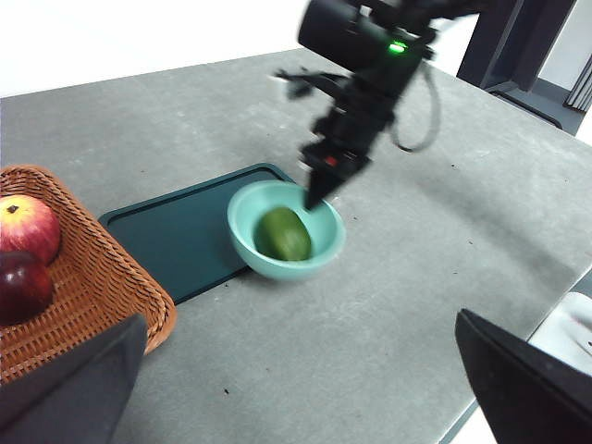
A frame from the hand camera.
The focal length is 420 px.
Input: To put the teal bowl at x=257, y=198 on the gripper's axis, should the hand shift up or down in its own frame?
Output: To aim directly at the teal bowl at x=257, y=198, the end effector must shift, in its own frame, down.
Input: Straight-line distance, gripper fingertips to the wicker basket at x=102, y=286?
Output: Distance is 0.359 meters.
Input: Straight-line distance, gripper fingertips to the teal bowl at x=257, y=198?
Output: Distance is 0.391 meters.
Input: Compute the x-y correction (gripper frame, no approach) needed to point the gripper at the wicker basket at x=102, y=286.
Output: Shift 0.201 meters to the left and 0.135 meters down.
